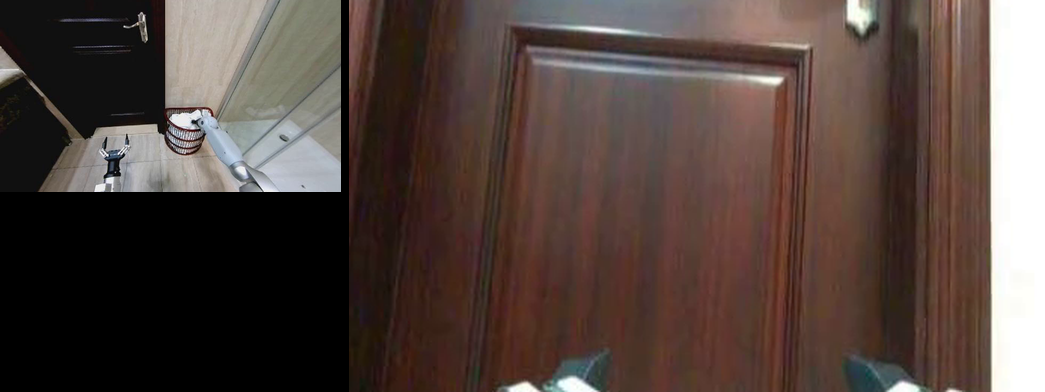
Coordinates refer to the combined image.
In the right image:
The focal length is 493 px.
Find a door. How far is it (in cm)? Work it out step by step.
Pixel: (652, 212)
Endpoints: (408, 191), (886, 201)
Apparent span = sqrt((886 - 408)**2 + (201 - 191)**2) = 478 px
True span ~ 67.5 cm
Depth = focal length * true span / apparent span = 493 * 67.5 / 478 = 69.6 cm
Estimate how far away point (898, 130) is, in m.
0.656
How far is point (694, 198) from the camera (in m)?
0.693
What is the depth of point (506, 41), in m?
0.731
